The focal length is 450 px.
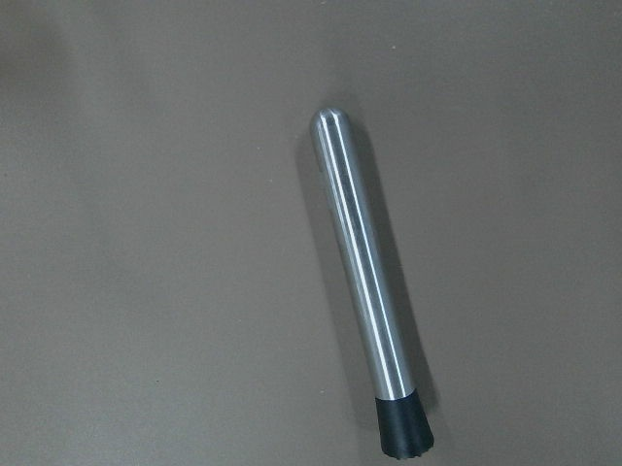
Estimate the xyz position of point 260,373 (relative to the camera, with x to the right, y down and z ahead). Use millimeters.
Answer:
(-32, 86, 282)

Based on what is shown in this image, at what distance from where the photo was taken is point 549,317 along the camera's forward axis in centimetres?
29.1

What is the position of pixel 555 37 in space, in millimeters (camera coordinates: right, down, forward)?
(151, -123, 279)

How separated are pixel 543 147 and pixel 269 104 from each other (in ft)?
0.566

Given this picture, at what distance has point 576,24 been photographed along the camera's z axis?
0.279 metres

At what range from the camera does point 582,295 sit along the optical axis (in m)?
0.291

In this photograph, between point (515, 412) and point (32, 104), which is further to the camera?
point (515, 412)

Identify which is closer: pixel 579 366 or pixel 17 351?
pixel 17 351

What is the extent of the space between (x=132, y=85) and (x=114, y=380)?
0.584ft

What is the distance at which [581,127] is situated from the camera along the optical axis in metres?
0.284

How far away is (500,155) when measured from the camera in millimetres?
282

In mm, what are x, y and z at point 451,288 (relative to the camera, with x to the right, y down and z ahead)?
(88, 34, 286)

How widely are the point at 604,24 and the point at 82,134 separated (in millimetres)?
327

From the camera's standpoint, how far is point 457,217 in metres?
0.283

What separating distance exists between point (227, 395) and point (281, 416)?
0.036 m

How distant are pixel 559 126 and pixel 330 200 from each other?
0.501 ft

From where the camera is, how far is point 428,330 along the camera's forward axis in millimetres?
286

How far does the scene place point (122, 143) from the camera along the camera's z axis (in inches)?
10.55

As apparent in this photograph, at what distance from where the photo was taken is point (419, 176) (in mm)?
280

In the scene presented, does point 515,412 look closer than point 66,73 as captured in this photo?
No

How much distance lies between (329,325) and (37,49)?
23.8 cm
